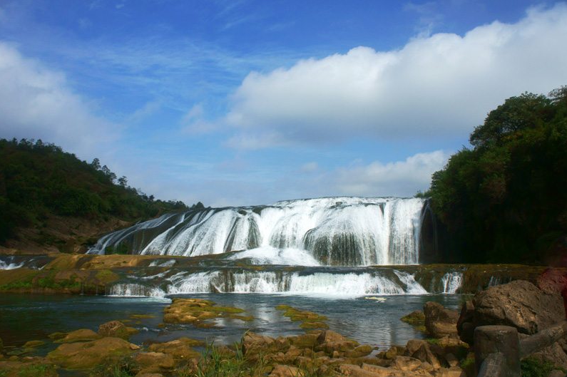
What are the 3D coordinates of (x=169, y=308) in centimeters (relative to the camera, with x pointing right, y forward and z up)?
(-369, 1309, -388)

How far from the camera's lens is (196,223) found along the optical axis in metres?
37.7

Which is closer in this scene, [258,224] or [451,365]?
[451,365]

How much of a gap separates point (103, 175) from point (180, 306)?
72820 mm

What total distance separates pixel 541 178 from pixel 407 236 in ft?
33.6

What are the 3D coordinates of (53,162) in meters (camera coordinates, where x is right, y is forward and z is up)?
(-36.77, 64.60, 4.09)

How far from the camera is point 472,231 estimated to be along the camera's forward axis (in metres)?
28.5

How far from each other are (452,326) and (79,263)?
23.2 metres

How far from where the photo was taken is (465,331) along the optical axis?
6.79 m

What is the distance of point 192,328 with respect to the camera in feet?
35.7

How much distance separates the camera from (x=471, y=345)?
6405 millimetres

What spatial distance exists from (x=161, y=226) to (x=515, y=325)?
3695 centimetres

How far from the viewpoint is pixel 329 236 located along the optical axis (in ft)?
103

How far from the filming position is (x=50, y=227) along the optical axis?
48.7m

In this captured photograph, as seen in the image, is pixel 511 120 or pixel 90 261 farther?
pixel 511 120

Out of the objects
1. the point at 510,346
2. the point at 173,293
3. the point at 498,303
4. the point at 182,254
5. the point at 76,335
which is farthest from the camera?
the point at 182,254

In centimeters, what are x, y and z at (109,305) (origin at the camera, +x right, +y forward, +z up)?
(-670, 1558, -451)

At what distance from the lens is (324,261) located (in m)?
30.5

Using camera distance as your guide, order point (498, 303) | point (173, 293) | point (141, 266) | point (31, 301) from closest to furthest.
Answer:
1. point (498, 303)
2. point (31, 301)
3. point (173, 293)
4. point (141, 266)

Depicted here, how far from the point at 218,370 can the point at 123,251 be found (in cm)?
3546

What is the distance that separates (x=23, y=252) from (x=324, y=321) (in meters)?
39.1

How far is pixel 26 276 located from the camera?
70.2 ft

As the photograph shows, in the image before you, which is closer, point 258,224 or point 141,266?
point 141,266
